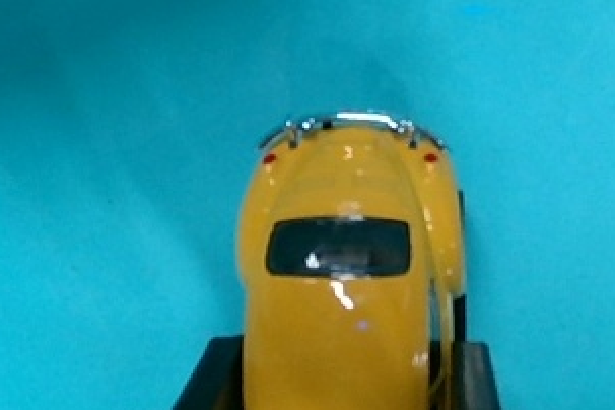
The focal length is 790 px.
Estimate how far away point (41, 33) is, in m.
0.200
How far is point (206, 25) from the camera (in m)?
0.195
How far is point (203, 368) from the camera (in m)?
0.145
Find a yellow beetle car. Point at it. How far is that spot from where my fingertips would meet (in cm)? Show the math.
Where the fingertips would meet: pixel (353, 386), depth ≈ 16.4 cm
Yellow beetle car: pixel (352, 210), depth ≈ 14.5 cm
Ahead = object depth − fingertip depth = 14.5 − 16.4 = -1.9 cm
Right of the fingertips ≈ 0.1 cm
Down from the fingertips ≈ -4.0 cm
Straight-line distance = √(ahead² + right² + down²) = √((-1.9)² + 0.1² + (-4.0)²) = 4.4 cm
